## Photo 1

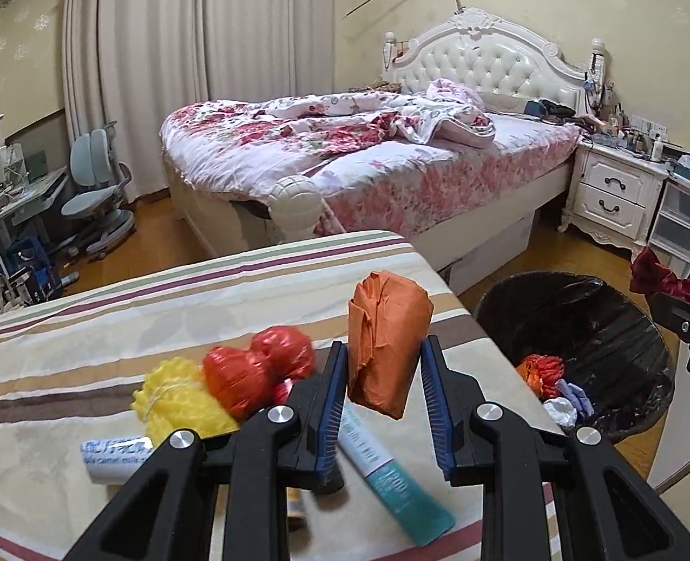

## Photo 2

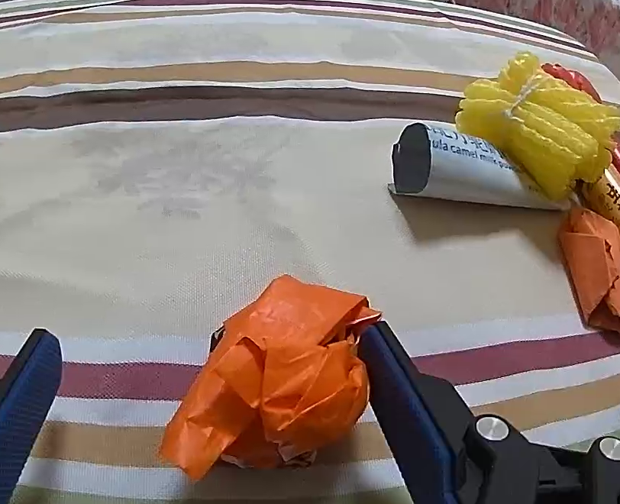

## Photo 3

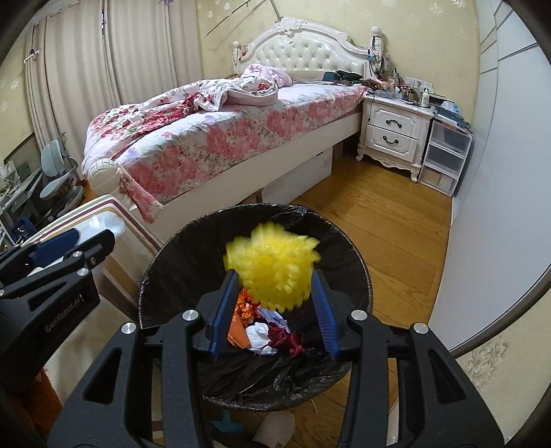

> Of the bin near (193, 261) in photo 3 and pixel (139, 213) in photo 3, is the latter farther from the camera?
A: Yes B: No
A
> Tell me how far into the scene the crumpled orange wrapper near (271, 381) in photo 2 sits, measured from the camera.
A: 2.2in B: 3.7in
B
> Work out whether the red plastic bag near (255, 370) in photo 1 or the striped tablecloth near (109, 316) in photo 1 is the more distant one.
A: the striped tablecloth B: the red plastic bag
A
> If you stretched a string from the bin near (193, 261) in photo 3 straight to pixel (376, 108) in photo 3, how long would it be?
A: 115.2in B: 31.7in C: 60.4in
C
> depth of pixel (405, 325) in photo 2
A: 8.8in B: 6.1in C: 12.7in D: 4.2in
B
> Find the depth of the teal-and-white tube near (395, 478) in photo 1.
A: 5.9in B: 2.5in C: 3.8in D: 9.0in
A
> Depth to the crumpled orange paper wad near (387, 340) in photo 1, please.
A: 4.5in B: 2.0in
A
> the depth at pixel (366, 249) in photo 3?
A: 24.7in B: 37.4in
B
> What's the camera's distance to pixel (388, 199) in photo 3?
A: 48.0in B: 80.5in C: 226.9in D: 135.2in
A
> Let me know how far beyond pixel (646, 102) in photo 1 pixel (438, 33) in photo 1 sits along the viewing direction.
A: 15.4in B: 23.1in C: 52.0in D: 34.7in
D
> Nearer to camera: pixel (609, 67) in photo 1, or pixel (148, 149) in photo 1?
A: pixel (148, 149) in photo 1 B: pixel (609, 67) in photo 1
B
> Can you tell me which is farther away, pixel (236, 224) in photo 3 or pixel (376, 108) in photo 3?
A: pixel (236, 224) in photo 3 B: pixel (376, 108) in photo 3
B
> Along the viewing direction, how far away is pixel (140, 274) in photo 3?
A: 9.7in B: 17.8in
A
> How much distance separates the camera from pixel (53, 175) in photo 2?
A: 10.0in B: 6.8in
B
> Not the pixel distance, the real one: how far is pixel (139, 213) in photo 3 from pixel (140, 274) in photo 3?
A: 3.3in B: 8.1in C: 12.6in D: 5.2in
C
